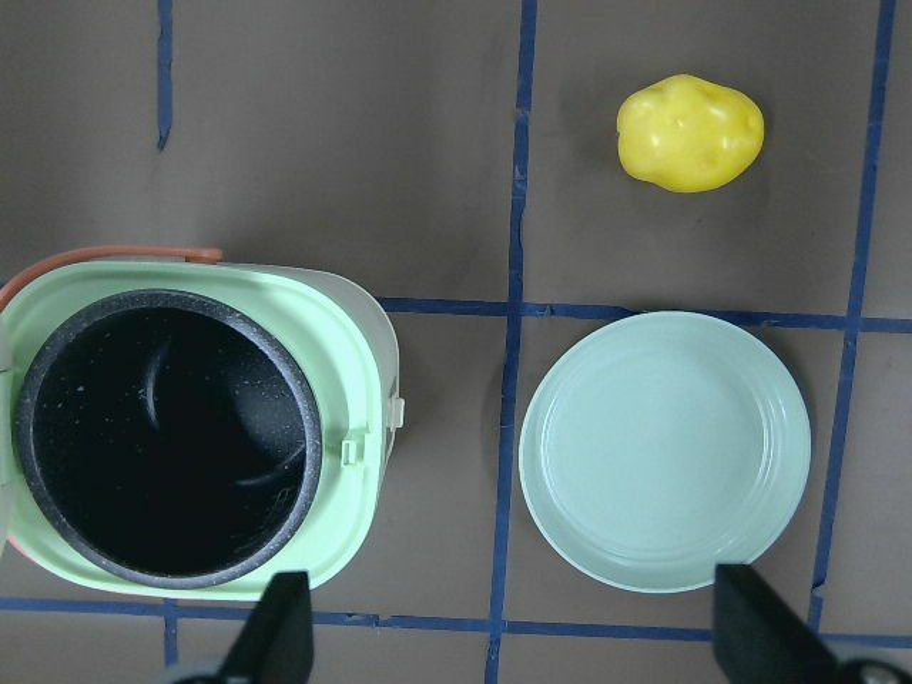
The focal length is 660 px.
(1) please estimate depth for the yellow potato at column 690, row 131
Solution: 40 cm
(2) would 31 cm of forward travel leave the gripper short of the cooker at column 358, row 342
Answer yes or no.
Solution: no
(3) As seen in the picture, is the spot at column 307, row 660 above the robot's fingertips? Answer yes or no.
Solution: no
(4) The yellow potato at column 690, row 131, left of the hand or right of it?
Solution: right
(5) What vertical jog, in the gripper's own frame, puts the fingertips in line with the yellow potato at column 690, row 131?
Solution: up by 16 cm
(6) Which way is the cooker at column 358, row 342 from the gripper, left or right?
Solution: left
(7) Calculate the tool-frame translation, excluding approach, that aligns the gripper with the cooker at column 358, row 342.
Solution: left by 6 cm / up by 4 cm
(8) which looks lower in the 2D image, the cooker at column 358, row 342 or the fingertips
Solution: the fingertips
